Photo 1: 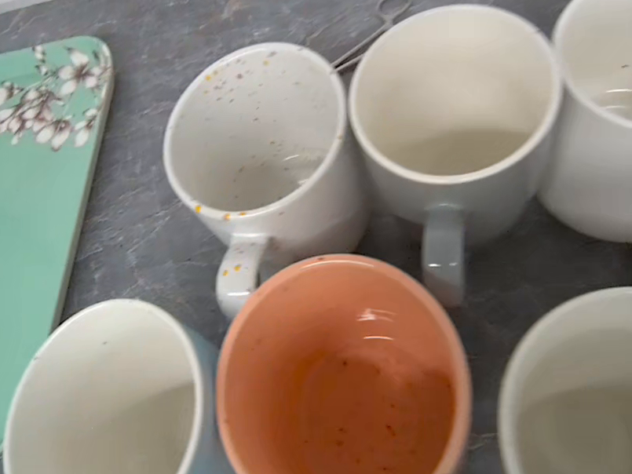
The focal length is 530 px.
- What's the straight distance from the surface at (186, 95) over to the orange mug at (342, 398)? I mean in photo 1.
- A straight line from the surface at (186, 95) to the orange mug at (342, 398) would be 16.0 centimetres long.
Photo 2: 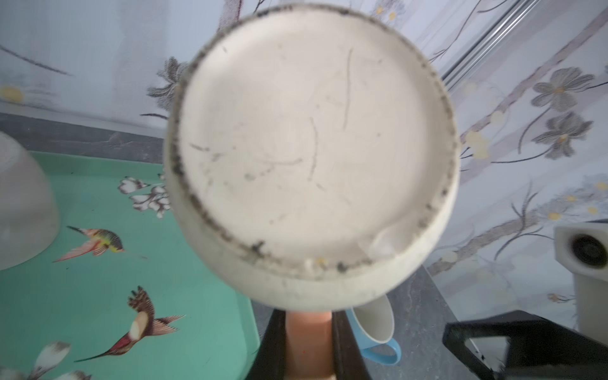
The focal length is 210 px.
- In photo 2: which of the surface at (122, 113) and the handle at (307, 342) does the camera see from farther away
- Of the surface at (122, 113) and the handle at (307, 342), the one with the larger depth is the surface at (122, 113).
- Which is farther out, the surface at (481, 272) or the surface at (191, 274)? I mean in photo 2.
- Of the surface at (481, 272) and the surface at (191, 274), the one sitting further away is the surface at (481, 272).
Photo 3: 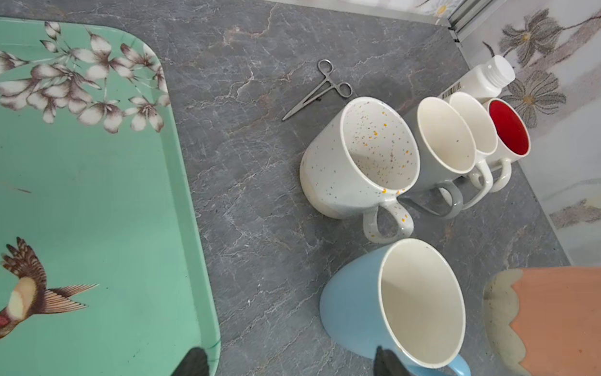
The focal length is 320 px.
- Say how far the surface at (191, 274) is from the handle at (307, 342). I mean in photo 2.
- From the surface at (191, 274) to the handle at (307, 342) it is 26.7 centimetres.
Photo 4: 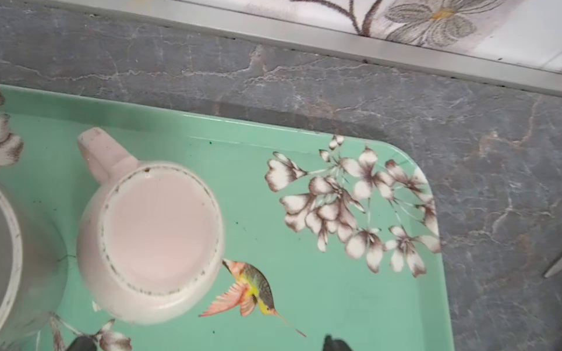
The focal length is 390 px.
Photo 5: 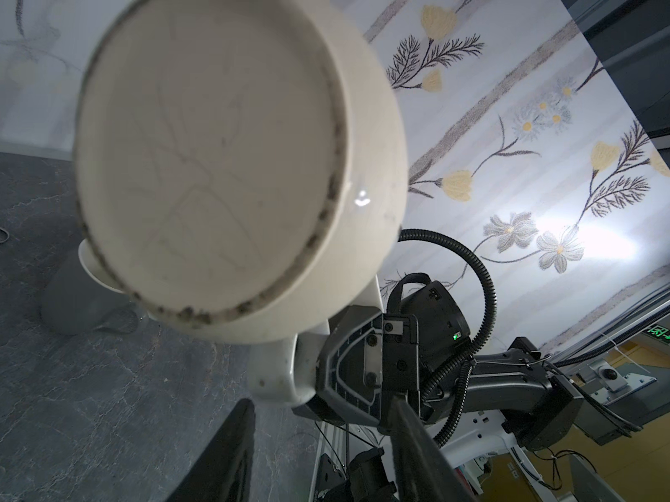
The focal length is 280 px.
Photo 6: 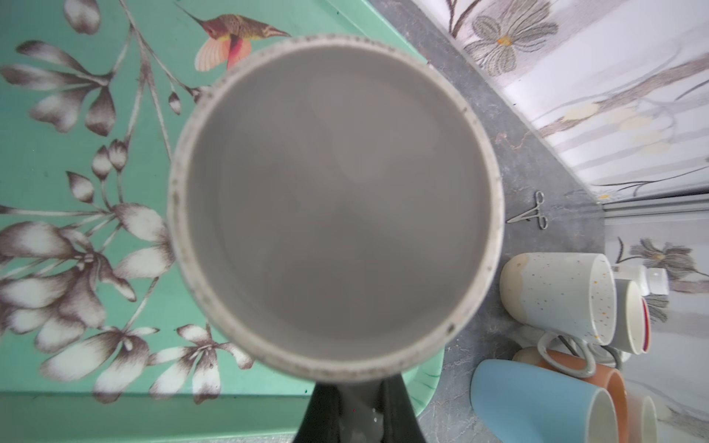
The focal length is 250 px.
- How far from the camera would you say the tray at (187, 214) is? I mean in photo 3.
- From where the picture was taken, the tray at (187, 214) is about 26.7 centimetres away.
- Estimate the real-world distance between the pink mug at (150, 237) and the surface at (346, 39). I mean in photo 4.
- The straight-line distance between the pink mug at (150, 237) and the surface at (346, 39) is 29.6 centimetres.
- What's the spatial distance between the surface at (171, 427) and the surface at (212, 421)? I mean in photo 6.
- As the crow flies, the surface at (171, 427) to the surface at (212, 421) is 9.4 centimetres.
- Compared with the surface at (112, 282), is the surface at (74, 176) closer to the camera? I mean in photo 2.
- No
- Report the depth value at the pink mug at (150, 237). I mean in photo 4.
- Measured from the camera, the pink mug at (150, 237) is 15.8 centimetres away.
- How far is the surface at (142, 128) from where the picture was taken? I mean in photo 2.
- Along the camera's viewing axis, the surface at (142, 128) is 38.5 centimetres out.
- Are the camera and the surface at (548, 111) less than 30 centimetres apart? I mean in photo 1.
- Yes
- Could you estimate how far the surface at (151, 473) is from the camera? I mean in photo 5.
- The depth at the surface at (151, 473) is 31.6 centimetres.
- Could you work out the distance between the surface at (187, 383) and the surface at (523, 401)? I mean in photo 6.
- The real-world distance between the surface at (187, 383) and the surface at (523, 401) is approximately 27.1 centimetres.
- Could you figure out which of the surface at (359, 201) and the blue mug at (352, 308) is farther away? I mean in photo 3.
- Ranking the surface at (359, 201) and the blue mug at (352, 308) by depth, the farther comes out as the surface at (359, 201).
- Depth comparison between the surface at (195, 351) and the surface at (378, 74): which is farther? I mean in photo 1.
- Of the surface at (195, 351) and the surface at (378, 74), the camera is farther from the surface at (378, 74).
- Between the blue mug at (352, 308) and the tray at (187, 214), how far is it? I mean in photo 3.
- The distance of the tray at (187, 214) from the blue mug at (352, 308) is about 14.8 centimetres.
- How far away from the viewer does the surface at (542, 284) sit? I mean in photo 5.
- The camera's distance to the surface at (542, 284) comes out to 71.2 centimetres.
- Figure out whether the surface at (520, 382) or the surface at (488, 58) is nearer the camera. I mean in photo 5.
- Of the surface at (488, 58) and the surface at (520, 382), nearest the camera position is the surface at (520, 382).
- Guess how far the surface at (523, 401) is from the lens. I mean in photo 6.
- The surface at (523, 401) appears at a camera distance of 22.7 centimetres.
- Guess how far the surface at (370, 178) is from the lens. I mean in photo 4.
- In camera coordinates, the surface at (370, 178) has a depth of 33.8 centimetres.
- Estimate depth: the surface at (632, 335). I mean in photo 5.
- The camera's distance to the surface at (632, 335) comes out to 66.6 centimetres.
